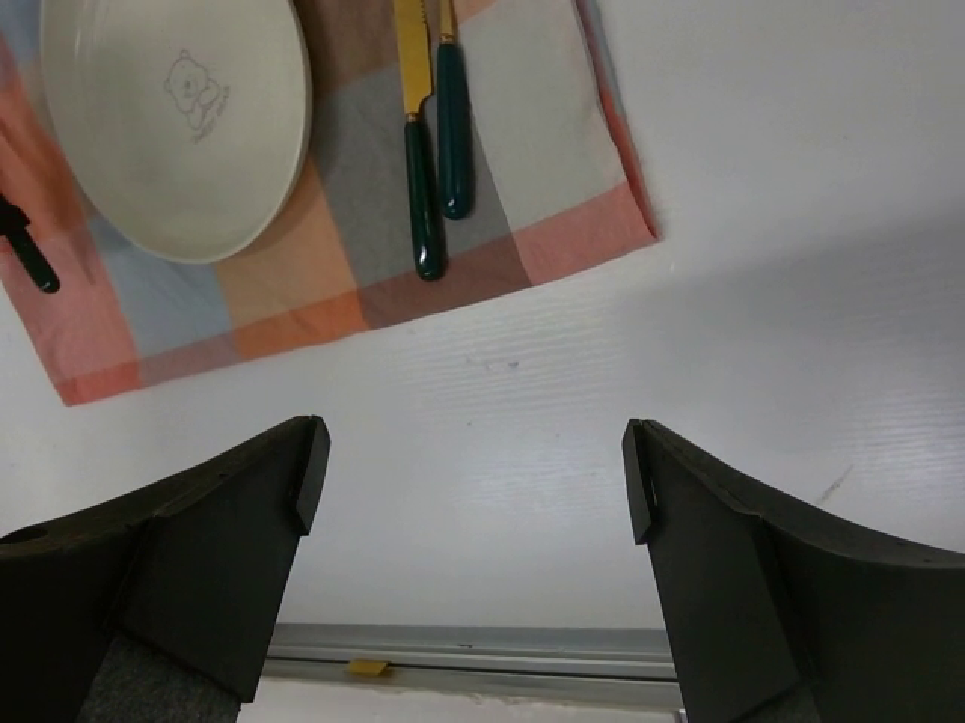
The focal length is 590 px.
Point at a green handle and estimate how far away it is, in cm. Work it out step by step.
Location: (457, 184)
Opposite edges: (452, 42), (458, 218)
Span in the image = sqrt((458 - 452)^2 + (218 - 42)^2) = 176 px
Actual span: about 8.4 cm
Distance = focal length * actual span / span in the image = 590 * 8.4 / 176 = 28.2 cm
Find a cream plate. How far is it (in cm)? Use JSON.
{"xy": [178, 97], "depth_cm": 35.5}
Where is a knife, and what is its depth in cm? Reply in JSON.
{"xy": [424, 179], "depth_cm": 30.5}
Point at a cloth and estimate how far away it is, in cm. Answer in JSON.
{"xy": [136, 320], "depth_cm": 42.1}
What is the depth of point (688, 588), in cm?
10.8
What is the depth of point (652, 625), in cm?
33.3
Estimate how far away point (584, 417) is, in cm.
31.6
